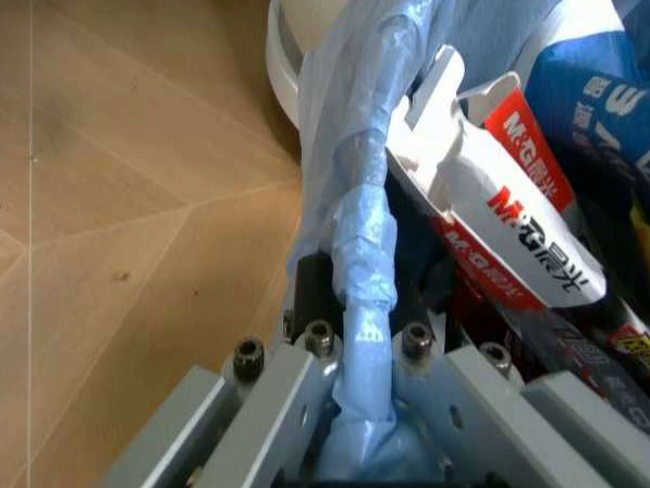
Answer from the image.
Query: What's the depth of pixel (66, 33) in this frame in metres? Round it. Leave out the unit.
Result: 0.58
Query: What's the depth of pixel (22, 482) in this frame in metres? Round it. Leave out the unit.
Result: 0.34
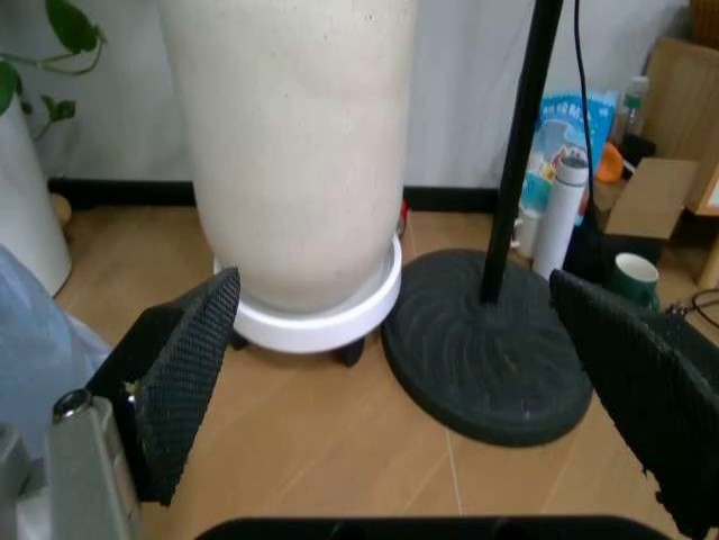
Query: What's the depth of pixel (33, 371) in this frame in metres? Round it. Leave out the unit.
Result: 0.26
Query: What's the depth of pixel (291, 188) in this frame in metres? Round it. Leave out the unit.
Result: 0.52
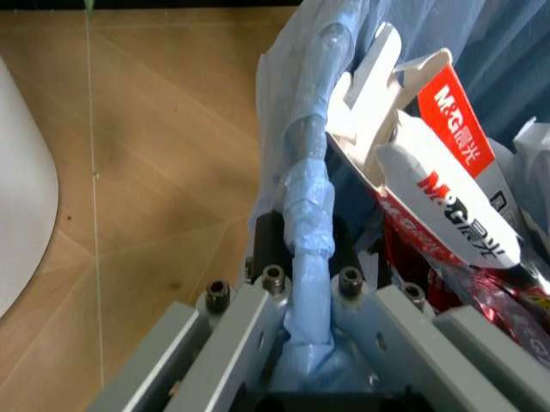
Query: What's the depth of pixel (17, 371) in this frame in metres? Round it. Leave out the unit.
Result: 0.33
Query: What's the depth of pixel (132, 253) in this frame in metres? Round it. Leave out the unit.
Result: 0.41
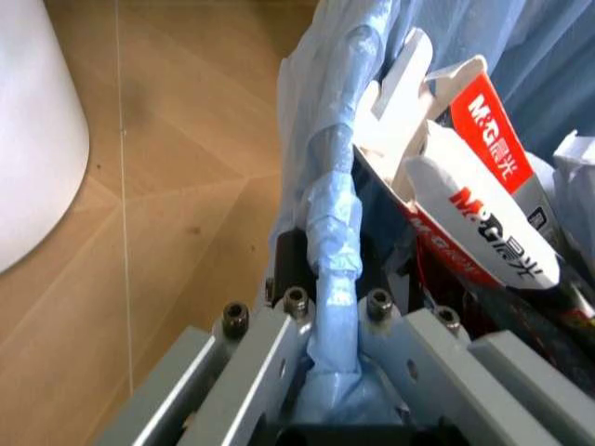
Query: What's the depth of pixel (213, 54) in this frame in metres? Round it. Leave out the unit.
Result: 0.64
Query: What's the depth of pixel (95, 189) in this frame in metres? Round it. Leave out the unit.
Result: 0.46
